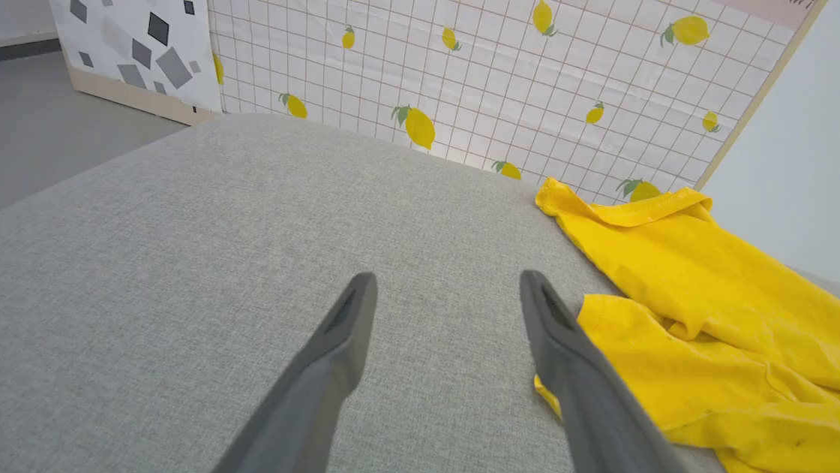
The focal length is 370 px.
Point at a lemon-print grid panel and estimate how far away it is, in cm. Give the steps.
Position in the image: (481, 76)
Edge pixels: (222, 101), (752, 101)
Size in pixels = 752 - 222 = 530 px
Actual size: about 127.3 cm
Distance from the camera = focal length * actual size / size in pixels = 370 * 127.3 / 530 = 88.9 cm
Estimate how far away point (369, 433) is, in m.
0.170
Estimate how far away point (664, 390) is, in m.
0.212
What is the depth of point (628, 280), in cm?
27.5
